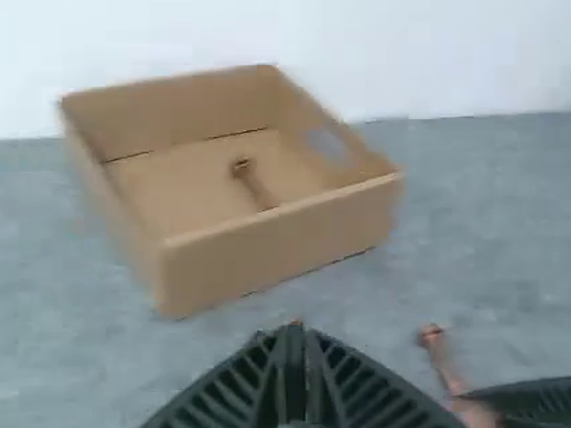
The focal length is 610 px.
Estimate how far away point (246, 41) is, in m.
0.543
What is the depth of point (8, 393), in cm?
33.5
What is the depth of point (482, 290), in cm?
46.6
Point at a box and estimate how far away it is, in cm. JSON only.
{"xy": [278, 245], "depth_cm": 40.0}
